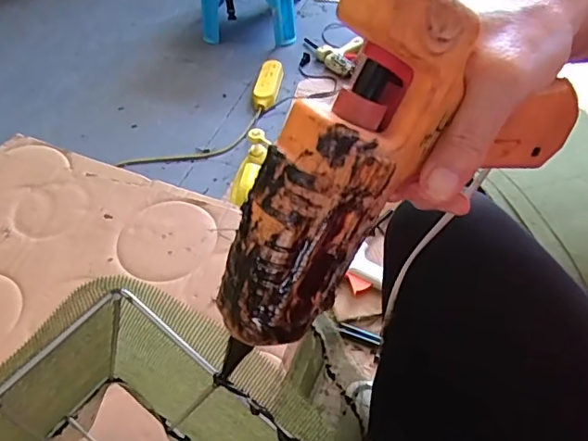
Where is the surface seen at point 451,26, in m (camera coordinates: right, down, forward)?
(0.053, -0.066, 0.177)

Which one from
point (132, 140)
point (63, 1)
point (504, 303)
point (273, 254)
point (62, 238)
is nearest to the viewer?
point (273, 254)

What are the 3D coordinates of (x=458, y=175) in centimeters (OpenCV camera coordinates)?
(6.5, -1.8, 20.8)

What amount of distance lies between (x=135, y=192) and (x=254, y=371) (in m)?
0.467

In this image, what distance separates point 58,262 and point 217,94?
90.4 cm

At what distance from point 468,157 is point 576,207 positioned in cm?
76.7

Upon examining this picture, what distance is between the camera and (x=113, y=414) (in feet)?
1.607

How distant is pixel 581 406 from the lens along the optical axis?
1.808 feet

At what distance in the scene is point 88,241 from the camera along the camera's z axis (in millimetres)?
621

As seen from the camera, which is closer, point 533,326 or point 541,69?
point 541,69

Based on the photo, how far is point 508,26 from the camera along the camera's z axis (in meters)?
0.208

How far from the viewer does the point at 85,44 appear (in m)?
1.618

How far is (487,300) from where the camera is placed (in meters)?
0.531

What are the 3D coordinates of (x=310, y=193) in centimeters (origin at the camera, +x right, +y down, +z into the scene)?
(0.6, -1.0, 19.2)

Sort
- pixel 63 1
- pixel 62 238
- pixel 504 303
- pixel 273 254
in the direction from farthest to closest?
1. pixel 63 1
2. pixel 62 238
3. pixel 504 303
4. pixel 273 254

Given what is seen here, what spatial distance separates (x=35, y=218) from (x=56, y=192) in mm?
45

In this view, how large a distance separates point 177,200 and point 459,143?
502mm

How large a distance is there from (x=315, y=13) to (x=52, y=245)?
1.343m

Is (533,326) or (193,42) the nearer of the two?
(533,326)

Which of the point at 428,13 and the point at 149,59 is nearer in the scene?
the point at 428,13

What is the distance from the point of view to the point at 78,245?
61.8cm

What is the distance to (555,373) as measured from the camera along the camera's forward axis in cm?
54.6

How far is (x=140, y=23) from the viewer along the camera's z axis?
166.5cm
